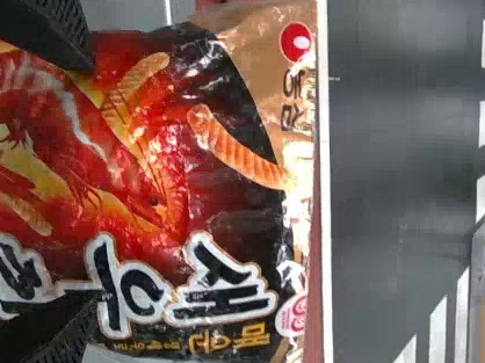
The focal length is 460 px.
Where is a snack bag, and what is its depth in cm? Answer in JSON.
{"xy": [146, 181], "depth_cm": 17.5}
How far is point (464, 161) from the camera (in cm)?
472.4
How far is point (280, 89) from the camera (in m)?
0.178
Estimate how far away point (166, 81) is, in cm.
16.9
